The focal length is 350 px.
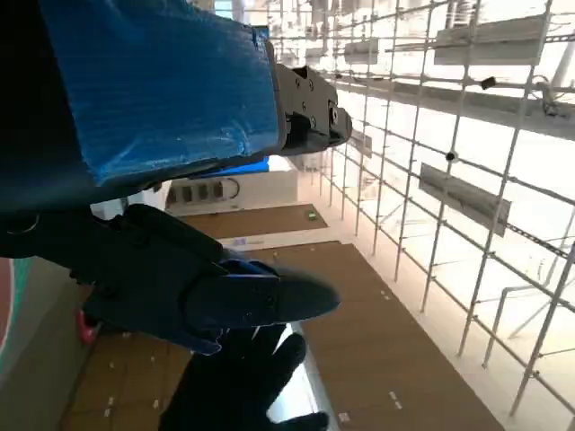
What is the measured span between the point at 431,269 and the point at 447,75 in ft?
4.99

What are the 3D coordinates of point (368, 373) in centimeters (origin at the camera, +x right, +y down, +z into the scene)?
(49.6, 93.4, 210.9)

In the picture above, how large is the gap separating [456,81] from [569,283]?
4.743ft

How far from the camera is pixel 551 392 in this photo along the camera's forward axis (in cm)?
202.0

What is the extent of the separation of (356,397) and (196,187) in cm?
317.2

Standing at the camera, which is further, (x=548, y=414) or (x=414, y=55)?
(x=414, y=55)

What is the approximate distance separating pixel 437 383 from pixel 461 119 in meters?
1.75

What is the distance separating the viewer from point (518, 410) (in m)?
1.99

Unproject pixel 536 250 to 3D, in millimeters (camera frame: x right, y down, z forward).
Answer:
(1603, 206, 2233)

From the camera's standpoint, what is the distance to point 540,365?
212.6 centimetres

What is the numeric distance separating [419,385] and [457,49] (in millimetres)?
2189

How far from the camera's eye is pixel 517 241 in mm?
2338

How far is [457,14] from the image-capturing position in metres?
2.42

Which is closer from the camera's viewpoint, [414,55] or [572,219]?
[572,219]

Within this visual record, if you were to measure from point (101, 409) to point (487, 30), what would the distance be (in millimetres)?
3142

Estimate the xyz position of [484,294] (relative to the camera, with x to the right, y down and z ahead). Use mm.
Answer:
(1445, 556, 2548)

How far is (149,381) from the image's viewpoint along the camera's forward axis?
79.86 inches

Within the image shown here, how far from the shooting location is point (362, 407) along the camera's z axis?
1.91m

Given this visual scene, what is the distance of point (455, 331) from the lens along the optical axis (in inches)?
99.81

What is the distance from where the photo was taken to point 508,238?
93.96 inches
